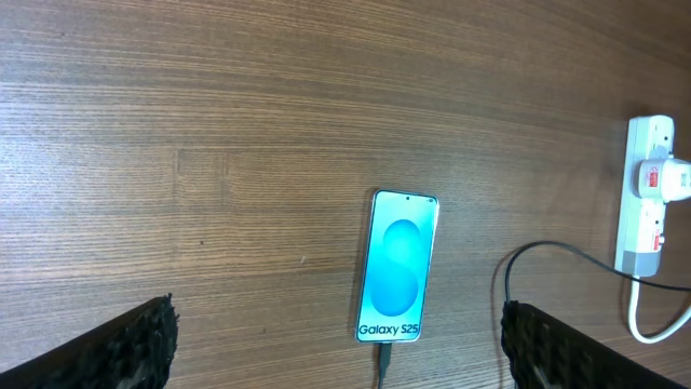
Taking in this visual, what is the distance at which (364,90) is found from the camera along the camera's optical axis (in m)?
0.32

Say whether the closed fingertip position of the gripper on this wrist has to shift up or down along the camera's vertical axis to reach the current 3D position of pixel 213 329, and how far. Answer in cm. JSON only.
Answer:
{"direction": "down", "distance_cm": 7.7}

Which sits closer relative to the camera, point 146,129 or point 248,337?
point 146,129

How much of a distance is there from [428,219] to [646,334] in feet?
1.38

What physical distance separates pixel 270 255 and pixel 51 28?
0.23 meters

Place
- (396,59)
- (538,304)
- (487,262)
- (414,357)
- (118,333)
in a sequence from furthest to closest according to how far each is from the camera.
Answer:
1. (538,304)
2. (487,262)
3. (414,357)
4. (396,59)
5. (118,333)

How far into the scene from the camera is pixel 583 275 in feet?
1.45

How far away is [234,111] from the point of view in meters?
0.28

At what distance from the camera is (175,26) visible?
10.48 inches

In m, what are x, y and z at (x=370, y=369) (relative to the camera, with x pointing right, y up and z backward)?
(0.024, -0.171, -0.344)

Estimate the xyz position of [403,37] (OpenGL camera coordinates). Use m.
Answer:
(0.054, 0.151, -0.333)

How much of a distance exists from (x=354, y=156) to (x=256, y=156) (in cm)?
8.8

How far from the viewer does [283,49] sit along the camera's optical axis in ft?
0.97

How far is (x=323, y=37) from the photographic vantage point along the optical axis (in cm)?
30.6

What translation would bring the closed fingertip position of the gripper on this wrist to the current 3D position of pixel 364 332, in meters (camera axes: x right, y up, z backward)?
(0.018, -0.095, -0.235)

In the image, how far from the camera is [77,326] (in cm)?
25.6

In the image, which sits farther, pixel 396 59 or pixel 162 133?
pixel 396 59

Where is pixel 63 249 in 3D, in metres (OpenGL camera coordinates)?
(-0.205, -0.039, -0.250)

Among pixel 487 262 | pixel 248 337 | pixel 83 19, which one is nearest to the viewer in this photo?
pixel 83 19

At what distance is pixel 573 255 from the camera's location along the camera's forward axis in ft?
1.42

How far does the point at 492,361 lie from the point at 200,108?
0.40 meters

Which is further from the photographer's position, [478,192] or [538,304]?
[538,304]

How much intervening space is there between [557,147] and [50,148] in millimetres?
490

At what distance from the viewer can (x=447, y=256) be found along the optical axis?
1.205 feet

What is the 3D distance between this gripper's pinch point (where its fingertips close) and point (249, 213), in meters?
0.21

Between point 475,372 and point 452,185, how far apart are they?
214 mm

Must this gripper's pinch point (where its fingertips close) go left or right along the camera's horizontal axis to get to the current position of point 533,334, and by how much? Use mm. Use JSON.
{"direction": "right", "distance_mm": 47}
